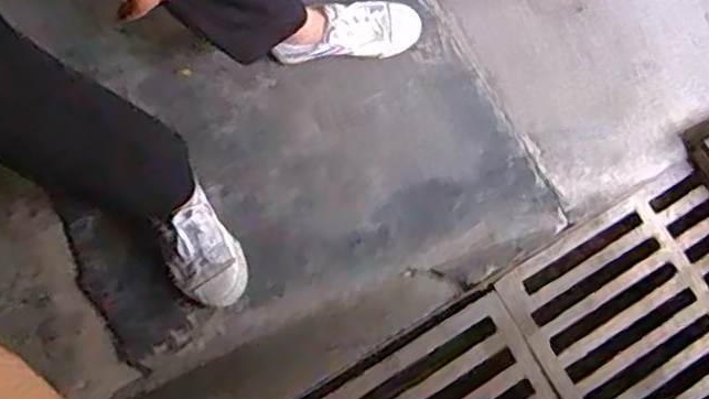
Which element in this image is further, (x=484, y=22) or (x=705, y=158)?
(x=484, y=22)

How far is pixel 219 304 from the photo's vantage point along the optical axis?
1036mm

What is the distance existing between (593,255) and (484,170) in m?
0.193

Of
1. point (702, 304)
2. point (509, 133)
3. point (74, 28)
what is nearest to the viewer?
point (702, 304)

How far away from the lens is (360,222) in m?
1.045

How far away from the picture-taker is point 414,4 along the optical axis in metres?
1.104

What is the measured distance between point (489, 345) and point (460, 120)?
1.060 ft

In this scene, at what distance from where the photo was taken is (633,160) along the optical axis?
3.200 ft

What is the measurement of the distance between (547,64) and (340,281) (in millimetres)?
438

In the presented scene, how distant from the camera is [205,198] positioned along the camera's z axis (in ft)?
3.476

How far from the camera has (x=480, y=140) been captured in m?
1.025

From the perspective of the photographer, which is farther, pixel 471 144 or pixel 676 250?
pixel 471 144

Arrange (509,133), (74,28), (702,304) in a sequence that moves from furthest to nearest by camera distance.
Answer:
(74,28) → (509,133) → (702,304)

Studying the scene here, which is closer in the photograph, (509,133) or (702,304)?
(702,304)

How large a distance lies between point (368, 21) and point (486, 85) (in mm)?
202

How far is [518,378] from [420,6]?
57.3 cm

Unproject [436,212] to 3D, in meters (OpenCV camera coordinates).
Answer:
(0.118, 0.017, 1.017)

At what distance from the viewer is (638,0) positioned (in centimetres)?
105.8

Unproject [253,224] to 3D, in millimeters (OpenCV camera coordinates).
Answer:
(-140, 32, 1083)

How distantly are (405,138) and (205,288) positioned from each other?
345 millimetres

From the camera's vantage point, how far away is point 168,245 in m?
1.038

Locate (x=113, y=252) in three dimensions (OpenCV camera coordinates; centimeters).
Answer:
(-33.4, 7.1, 110.3)

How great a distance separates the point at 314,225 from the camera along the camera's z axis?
1062 mm
